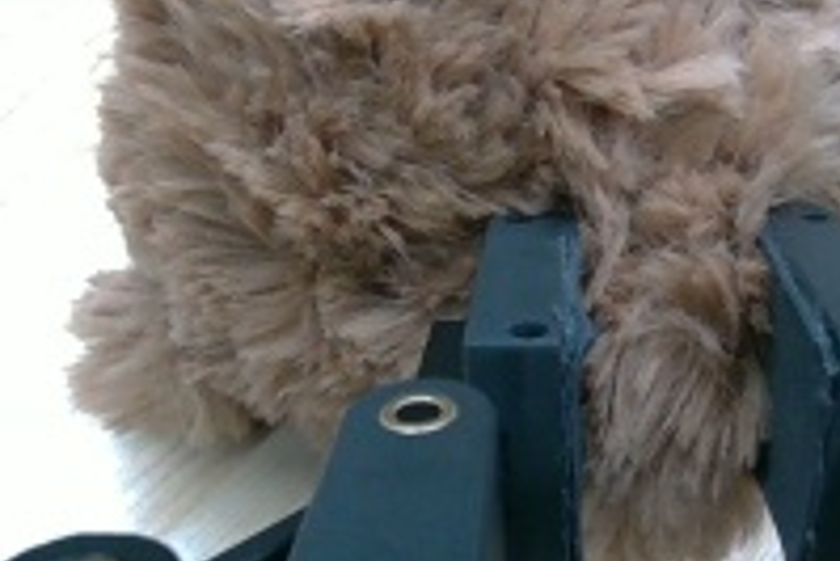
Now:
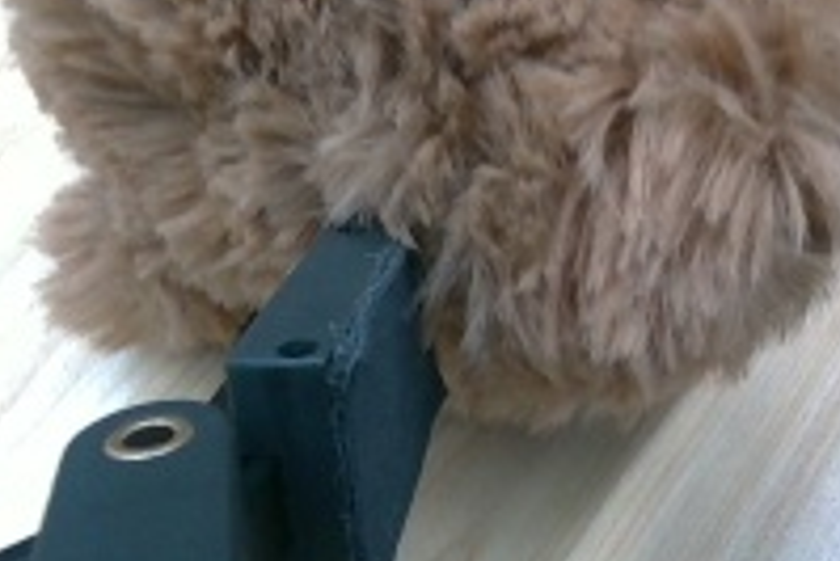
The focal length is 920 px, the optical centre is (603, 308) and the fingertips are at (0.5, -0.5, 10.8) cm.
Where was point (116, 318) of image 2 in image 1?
[136, 405]
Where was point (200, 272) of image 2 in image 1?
[265, 389]
